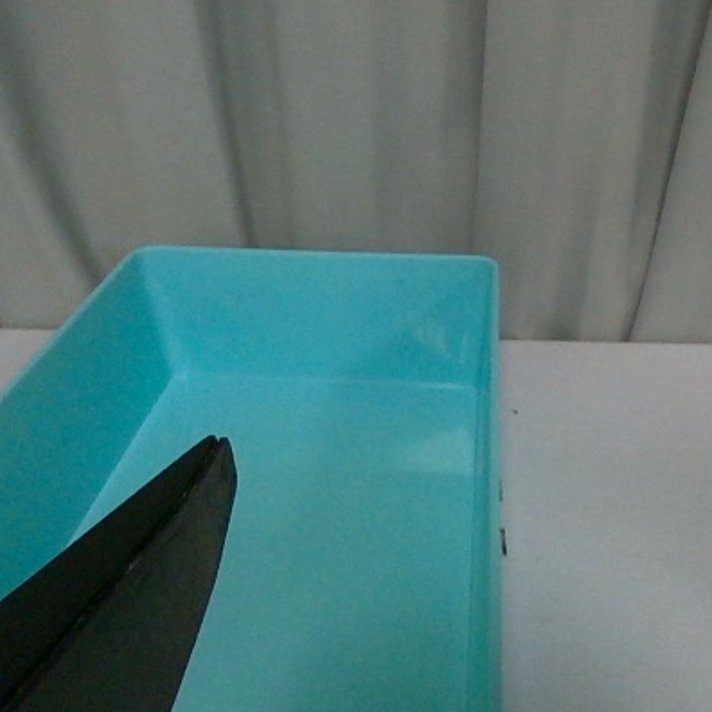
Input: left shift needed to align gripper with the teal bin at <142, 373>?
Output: Yep.
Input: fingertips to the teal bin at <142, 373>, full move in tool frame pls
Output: 21.0 cm to the left, 21.5 cm down, 30.6 cm forward.
